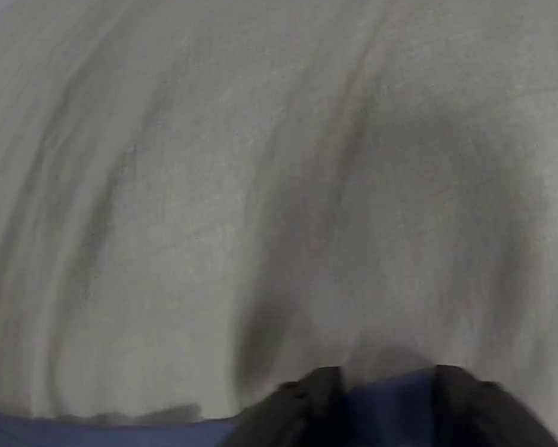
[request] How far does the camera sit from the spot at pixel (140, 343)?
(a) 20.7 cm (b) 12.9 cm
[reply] b
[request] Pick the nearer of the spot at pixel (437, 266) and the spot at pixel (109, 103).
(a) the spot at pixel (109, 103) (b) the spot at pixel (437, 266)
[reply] b
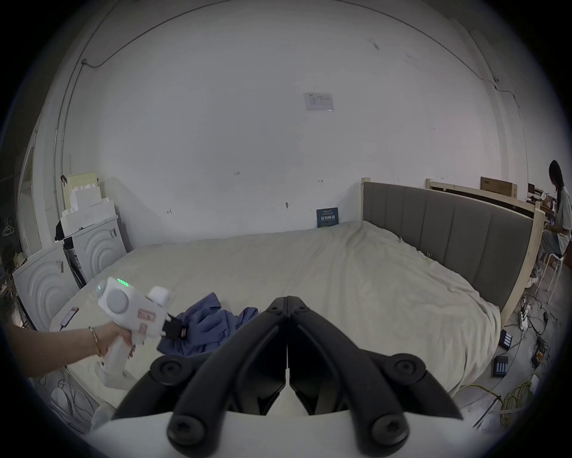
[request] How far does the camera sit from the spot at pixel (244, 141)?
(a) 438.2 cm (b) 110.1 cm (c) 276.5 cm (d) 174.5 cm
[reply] b
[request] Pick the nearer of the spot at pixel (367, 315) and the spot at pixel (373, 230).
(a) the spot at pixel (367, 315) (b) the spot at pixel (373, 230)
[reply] a
